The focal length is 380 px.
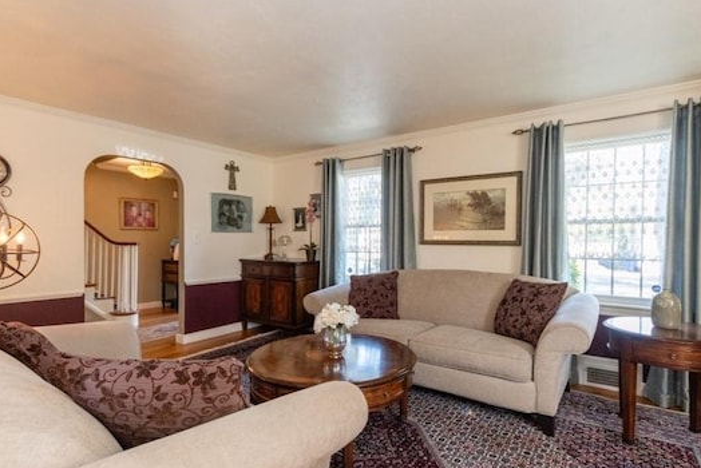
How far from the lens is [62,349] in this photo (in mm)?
1907

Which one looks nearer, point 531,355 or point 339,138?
point 531,355

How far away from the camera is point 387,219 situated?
428 cm

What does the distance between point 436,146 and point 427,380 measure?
241 cm

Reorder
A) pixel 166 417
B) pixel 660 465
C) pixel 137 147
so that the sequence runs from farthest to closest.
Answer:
pixel 137 147 → pixel 660 465 → pixel 166 417

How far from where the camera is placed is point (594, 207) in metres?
3.26

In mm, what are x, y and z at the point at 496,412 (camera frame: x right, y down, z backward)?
(1037, 1265, -2647)

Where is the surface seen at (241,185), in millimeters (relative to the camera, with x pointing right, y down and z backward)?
(-1449, -645, -5152)

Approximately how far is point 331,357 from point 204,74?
211cm

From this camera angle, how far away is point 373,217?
4628 mm

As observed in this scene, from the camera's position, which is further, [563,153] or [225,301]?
[225,301]

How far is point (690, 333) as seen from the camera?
2.14 metres

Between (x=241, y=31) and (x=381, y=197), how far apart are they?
8.25ft

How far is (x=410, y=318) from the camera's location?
358 cm

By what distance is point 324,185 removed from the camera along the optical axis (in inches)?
189

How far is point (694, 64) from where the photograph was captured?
2.52 m

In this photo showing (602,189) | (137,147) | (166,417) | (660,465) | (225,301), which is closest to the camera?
(166,417)

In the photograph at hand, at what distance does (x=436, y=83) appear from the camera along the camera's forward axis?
112 inches

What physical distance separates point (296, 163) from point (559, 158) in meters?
3.28

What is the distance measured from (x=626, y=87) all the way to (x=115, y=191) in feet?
23.8

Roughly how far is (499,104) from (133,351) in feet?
10.8

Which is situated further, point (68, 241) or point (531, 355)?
point (68, 241)

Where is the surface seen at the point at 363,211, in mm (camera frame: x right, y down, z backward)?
(160, -268, -4715)
